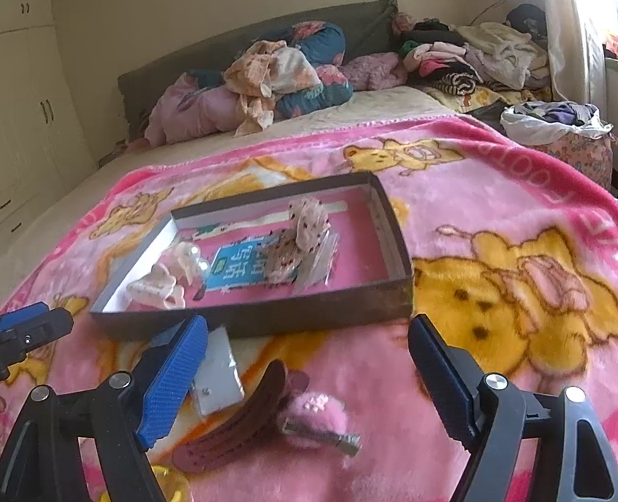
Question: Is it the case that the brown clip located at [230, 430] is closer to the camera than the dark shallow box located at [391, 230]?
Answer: Yes

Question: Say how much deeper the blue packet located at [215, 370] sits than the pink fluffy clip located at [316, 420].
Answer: Approximately 2.2 inches

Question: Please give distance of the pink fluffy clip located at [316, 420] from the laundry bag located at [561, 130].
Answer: Approximately 51.4 inches

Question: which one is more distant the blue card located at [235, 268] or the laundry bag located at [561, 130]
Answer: The laundry bag

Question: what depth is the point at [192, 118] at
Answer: Approximately 51.0 inches

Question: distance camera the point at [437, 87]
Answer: Approximately 51.8 inches

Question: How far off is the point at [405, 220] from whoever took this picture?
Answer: Approximately 13.4 inches

